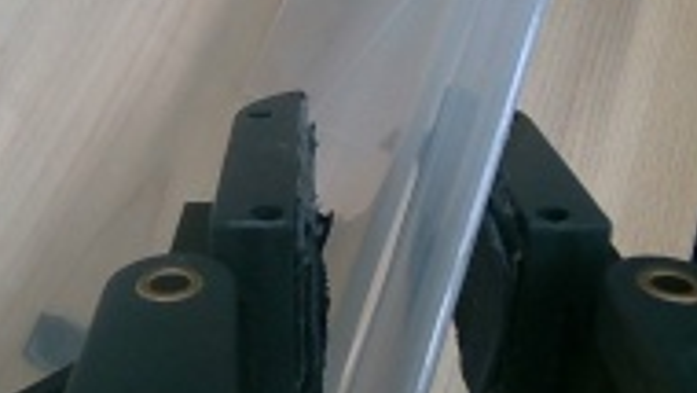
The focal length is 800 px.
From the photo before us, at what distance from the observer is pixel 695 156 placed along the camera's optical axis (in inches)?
8.24

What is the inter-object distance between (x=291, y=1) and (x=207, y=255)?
113 millimetres

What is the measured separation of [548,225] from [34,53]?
0.128m

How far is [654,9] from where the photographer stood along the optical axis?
0.217m

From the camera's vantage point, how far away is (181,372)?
0.209ft

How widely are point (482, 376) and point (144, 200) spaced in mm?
99

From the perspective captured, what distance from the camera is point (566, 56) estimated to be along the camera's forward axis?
0.674 ft

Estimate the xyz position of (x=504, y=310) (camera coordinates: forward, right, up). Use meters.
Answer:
(0.082, 0.016, -0.012)

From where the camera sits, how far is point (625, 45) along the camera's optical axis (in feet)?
0.693

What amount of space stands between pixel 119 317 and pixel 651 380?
0.044 m

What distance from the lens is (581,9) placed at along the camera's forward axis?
21.1cm

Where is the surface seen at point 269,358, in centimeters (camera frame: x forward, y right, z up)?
(8.1, -0.8, -1.6)

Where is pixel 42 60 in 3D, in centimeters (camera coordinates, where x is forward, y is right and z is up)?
(16.7, -6.6, 2.9)

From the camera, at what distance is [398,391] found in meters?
0.084

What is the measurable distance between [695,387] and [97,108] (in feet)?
0.450

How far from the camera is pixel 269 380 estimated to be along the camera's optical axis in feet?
0.268

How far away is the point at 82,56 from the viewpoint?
0.170 m
